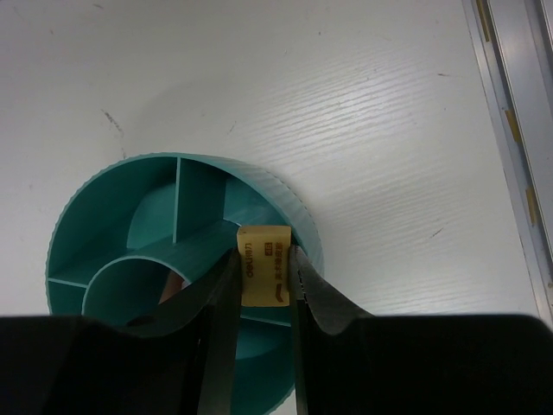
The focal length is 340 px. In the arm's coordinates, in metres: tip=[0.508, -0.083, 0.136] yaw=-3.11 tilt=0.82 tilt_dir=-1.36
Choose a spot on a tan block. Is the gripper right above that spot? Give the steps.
Tan block: pixel (264, 274)
Where the gripper would land: (266, 254)
Gap right in the image ≈ 0.001 m
Gap up in the image ≈ -0.008 m
Image right, in the arm's axes = (cos(yaw), sin(yaw)) = (cos(-3.11), sin(-3.11)) = (-1.000, -0.032)
Image up, in the arm's axes = (-sin(yaw), cos(yaw)) = (0.032, -1.000)
Move = gap right · image right + gap up · image up = 0.001 · (-1.000, -0.032) + (-0.008) · (0.032, -1.000) = (-0.001, 0.008) m
New position = tip + move = (0.508, -0.083) + (-0.001, 0.008) = (0.507, -0.075) m
Distance to move = √((-0.001)² + 0.008²) = 0.008 m
Lined up (within 0.02 m)? 0.008 < 0.02, so yes
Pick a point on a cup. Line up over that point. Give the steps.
Cup: pixel (104, 186)
Where the gripper would land: (266, 254)
Gap right in the image ≈ -0.094 m
Gap up in the image ≈ 0.030 m
Image right, in the arm's axes = (cos(yaw), sin(yaw)) = (cos(-3.11), sin(-3.11)) = (-1.000, -0.032)
Image up, in the arm's axes = (-sin(yaw), cos(yaw)) = (0.032, -1.000)
Move = gap right · image right + gap up · image up = -0.094 · (-1.000, -0.032) + 0.030 · (0.032, -1.000) = (0.095, -0.027) m
New position = tip + move = (0.508, -0.083) + (0.095, -0.027) = (0.603, -0.110) m
Distance to move = √(0.095² + (-0.027)²) = 0.099 m
Lined up to begin with (within 0.02 m)? 0.099 ≥ 0.02, so no
